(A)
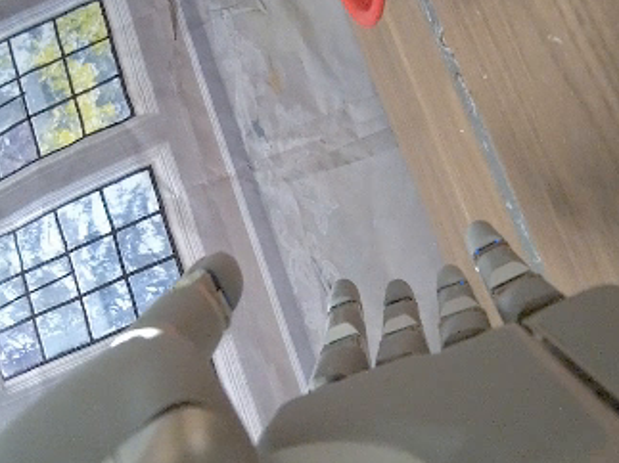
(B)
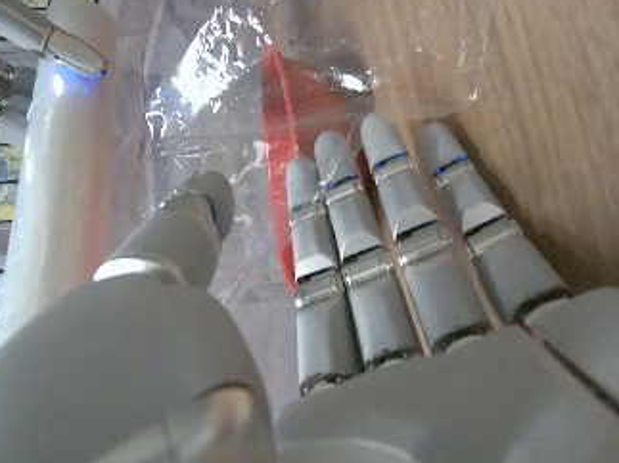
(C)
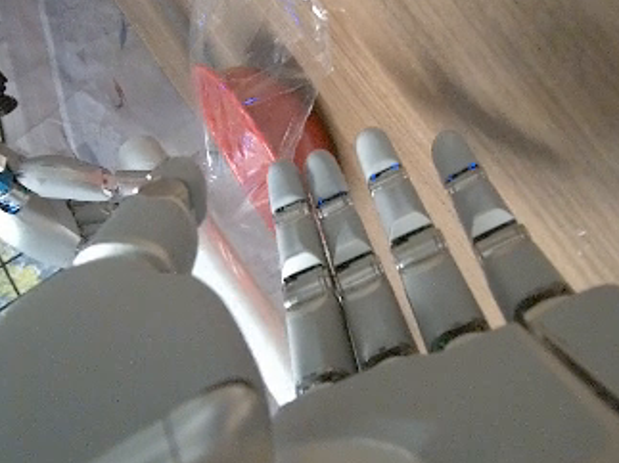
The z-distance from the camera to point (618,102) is 12.7cm.
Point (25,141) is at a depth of 73.6cm.
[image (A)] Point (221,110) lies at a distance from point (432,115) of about 29.8cm.
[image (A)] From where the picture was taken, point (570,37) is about 15.0cm away.
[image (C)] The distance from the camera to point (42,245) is 37.3cm.
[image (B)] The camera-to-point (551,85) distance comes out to 12.0cm.
